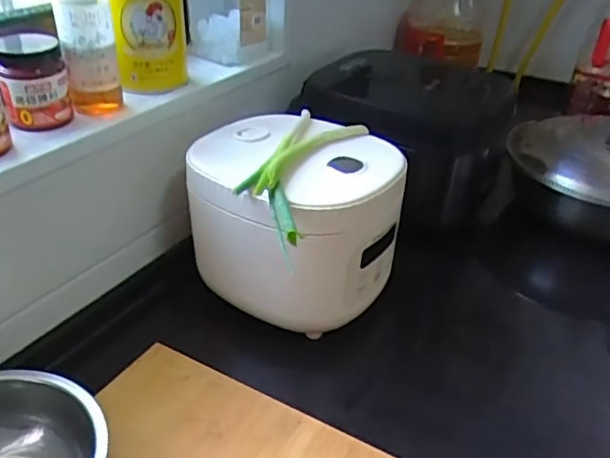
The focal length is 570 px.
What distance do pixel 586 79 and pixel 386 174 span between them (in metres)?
0.845

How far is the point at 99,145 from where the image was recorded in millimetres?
633

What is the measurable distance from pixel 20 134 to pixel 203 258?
235 mm

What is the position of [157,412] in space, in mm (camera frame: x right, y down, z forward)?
(-150, 186, 564)

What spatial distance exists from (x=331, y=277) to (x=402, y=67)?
1.462 feet

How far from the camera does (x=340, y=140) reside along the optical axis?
65.7 centimetres

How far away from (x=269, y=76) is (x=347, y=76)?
0.394 ft

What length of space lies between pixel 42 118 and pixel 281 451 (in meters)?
0.424

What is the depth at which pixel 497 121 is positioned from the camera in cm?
81.9

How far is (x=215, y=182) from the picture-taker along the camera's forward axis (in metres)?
0.598

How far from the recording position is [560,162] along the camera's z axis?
839 mm

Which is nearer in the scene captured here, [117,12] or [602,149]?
[117,12]

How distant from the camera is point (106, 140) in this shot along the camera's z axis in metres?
0.638

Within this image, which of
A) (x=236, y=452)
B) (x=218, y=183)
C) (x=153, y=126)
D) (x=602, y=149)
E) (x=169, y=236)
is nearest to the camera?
(x=236, y=452)

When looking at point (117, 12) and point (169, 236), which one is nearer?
point (117, 12)

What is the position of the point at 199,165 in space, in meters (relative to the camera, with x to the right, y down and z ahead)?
(-0.115, -0.069, 0.624)

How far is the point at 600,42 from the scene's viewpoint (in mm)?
1165

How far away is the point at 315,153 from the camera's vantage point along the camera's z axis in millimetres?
620

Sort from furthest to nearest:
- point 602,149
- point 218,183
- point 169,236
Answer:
point 602,149 → point 169,236 → point 218,183

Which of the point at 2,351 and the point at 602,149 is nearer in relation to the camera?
the point at 2,351

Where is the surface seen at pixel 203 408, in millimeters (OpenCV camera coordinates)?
(-104, 183, 565)

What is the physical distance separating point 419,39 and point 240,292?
2.319ft

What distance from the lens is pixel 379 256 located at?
2.073 ft
